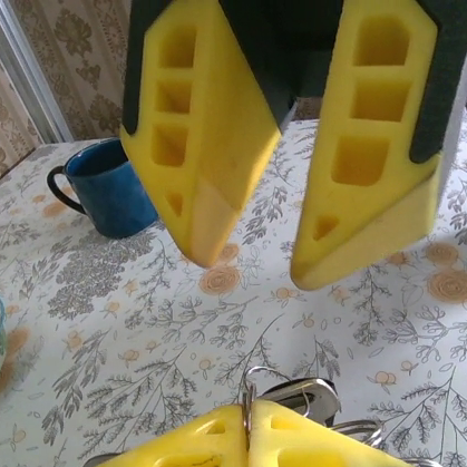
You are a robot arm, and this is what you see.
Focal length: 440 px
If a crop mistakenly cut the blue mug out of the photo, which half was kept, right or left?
Right.

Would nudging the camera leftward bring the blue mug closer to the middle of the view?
Yes.

